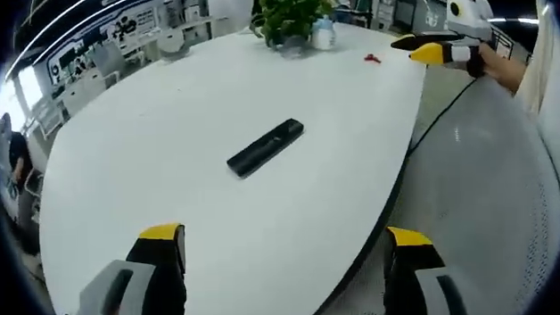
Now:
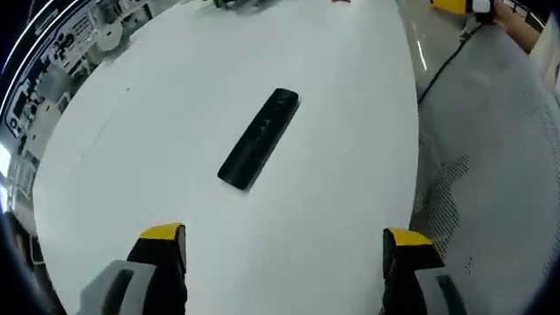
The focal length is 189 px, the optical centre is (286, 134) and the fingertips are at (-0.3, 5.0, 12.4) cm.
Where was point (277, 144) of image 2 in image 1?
[277, 155]
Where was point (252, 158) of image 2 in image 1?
[256, 158]
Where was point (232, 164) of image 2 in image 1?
[240, 158]
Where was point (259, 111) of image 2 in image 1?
[272, 130]
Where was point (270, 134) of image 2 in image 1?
[274, 146]
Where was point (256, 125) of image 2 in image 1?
[266, 138]
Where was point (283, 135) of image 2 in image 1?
[284, 150]
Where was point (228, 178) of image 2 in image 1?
[234, 165]
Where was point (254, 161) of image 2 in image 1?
[256, 160]
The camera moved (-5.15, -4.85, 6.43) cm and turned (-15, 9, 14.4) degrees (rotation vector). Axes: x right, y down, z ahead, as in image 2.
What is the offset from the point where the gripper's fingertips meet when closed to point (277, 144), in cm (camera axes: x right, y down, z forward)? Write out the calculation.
In image 1: (277, 155)
Lens distortion: small
Corrected for the turn = (277, 155) rotated by (15, -9, -14.4) degrees = (246, 111)
Shift in y = 111 - 144 = -33 px
Pixels from centre = 111 - 134 = -23 px
Depth = (focal length * move down - pixels from centre * move ahead) / shift = (189 * (-4.85) - (-23) * 6.43) / (-33) = (-916.65 - (-147.89)) / (-33) = -768.76 / (-33) = 23.3 cm
Right of the camera = (x - centre x) * depth / focal length = (277 - 286) * 23.3 / 189 = -1.1 cm
Down from the camera = (y - centre y) * depth / focal length = (144 - 134) * 23.3 / 189 = 1.2 cm
From the fingertips = (right, down, depth) - fingertips = (-1.1, 1.2, 23.3) - (-0.3, 5.0, 12.4) = (-0.8, -3.8, 10.9) cm
Between the fingers? no
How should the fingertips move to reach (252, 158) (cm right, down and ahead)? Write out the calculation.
In image 1: (256, 158)
Lens distortion: small
Corrected for the turn = (256, 158) rotated by (15, -9, -14.4) degrees = (226, 119)
Shift in y = 119 - 158 = -39 px
Pixels from centre = 119 - 134 = -15 px
Depth = (focal length * move down - pixels from centre * move ahead) / shift = (189 * (-4.85) - (-15) * 6.43) / (-39) = (-916.65 - (-96.45)) / (-39) = -820.2 / (-39) = 21.0 cm
Right of the camera = (x - centre x) * depth / focal length = (252 - 286) * 21.0 / 189 = -3.8 cm
Down from the camera = (y - centre y) * depth / focal length = (158 - 134) * 21.0 / 189 = 2.7 cm
From the fingertips = (right, down, depth) - fingertips = (-3.8, 2.7, 21.0) - (-0.3, 5.0, 12.4) = (-3.5, -2.3, 8.6) cm
Between the fingers? no
